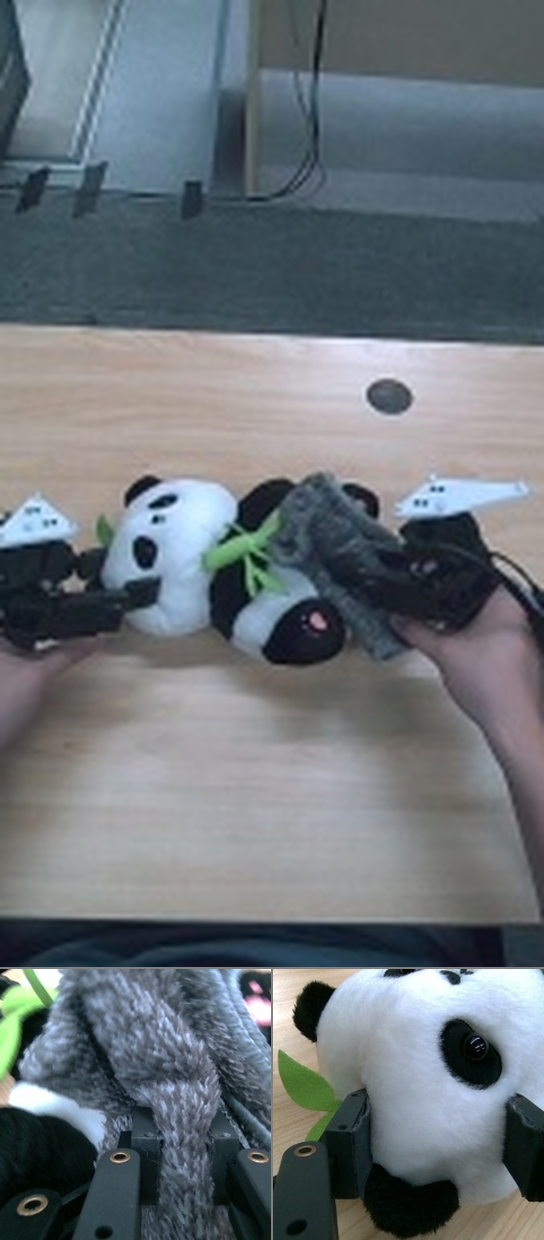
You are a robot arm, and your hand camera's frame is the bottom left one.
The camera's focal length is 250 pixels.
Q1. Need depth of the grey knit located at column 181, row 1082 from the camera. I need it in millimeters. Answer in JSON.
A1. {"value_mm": 80}

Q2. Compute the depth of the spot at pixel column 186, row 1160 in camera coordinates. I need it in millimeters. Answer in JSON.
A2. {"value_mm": 74}

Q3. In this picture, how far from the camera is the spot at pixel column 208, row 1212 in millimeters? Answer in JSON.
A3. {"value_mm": 75}

